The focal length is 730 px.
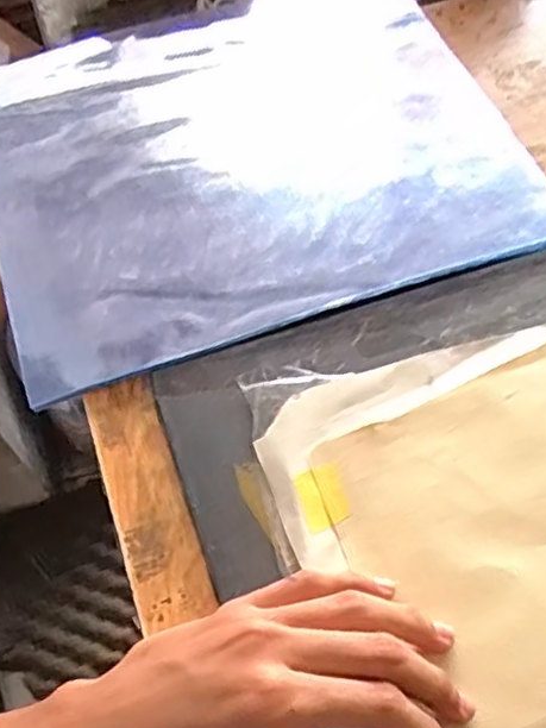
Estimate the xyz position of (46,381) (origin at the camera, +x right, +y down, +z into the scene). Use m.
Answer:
(-0.117, 0.010, 0.385)

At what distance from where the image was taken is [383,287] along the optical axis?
39.9 cm

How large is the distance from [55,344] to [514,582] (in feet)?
0.853

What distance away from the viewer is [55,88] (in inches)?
21.07

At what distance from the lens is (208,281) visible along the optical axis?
0.411m

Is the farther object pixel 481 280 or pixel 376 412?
pixel 481 280

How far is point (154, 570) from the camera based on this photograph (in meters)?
0.326

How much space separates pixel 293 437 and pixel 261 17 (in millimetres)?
356

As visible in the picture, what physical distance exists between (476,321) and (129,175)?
0.224m

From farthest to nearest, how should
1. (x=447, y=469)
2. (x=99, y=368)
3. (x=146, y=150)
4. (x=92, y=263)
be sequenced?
(x=146, y=150), (x=92, y=263), (x=99, y=368), (x=447, y=469)

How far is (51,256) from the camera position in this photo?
43.7 cm

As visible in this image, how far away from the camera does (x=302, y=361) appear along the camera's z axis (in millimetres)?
380

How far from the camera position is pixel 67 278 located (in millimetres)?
425

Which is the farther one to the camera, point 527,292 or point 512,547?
point 527,292

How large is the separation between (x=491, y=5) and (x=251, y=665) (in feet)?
1.650

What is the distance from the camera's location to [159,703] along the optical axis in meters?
0.252

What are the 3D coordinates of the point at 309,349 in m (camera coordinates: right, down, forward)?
(0.019, -0.006, 0.384)

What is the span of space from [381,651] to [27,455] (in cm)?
103.9

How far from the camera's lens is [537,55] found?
0.519 metres

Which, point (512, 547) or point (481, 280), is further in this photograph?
point (481, 280)

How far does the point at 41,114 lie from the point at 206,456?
291mm

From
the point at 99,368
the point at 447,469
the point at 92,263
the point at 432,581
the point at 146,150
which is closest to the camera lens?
the point at 432,581

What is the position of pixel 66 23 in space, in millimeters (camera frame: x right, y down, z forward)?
(-159, -259, 612)
